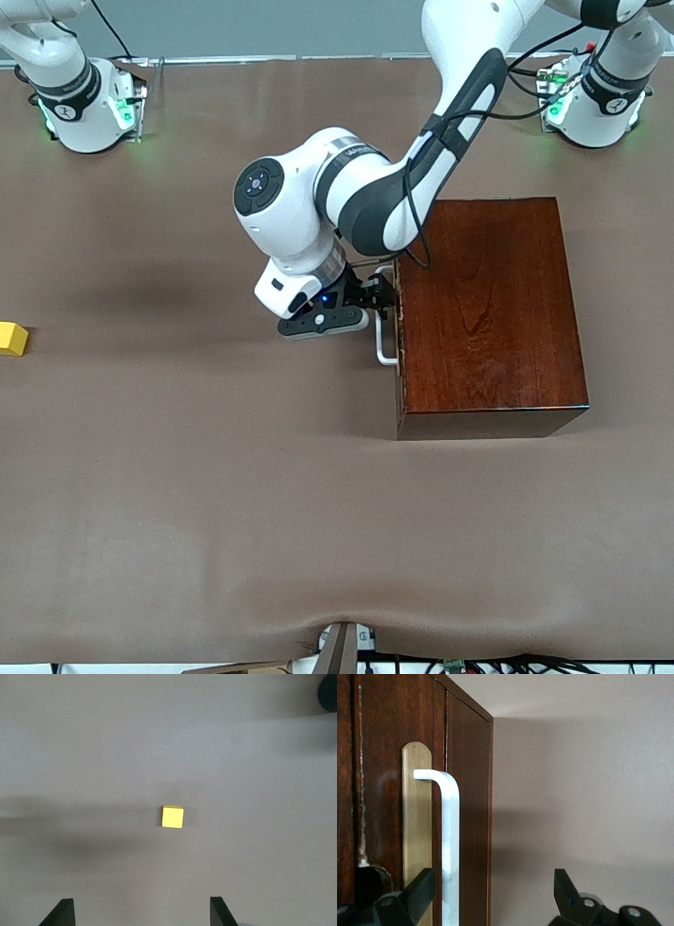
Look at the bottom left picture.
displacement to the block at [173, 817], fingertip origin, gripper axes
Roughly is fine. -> Right: 5 centimeters, up: 1 centimeter, forward: 41 centimeters.
